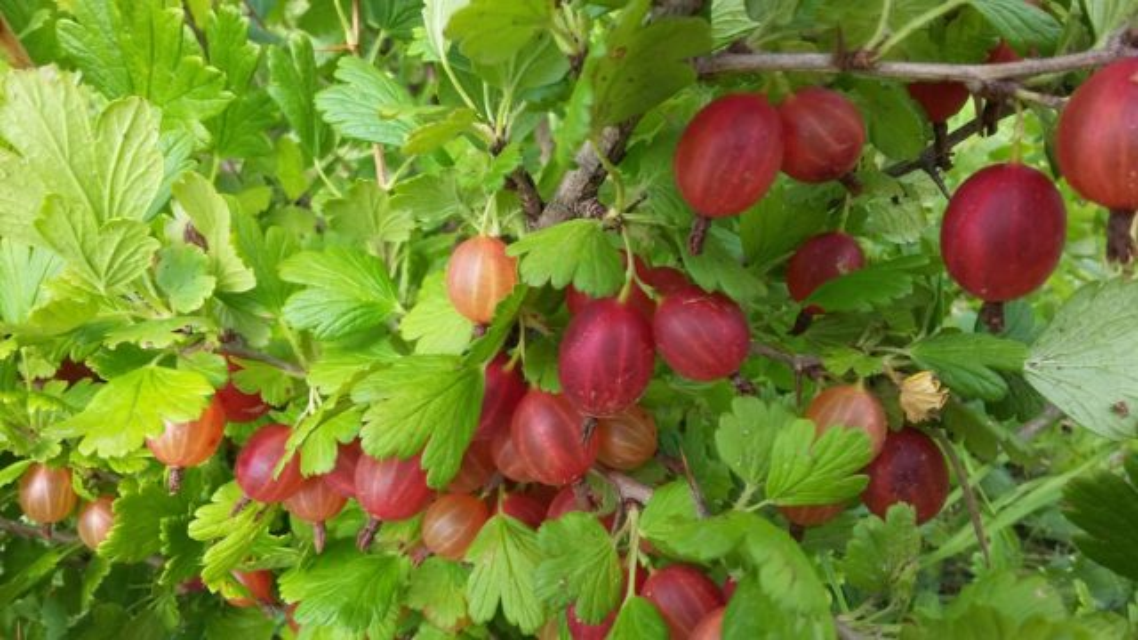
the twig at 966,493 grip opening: 2 millimeters
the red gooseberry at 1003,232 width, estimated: 20 millimeters
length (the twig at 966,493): 29 millimeters
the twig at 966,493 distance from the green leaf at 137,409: 165 millimeters
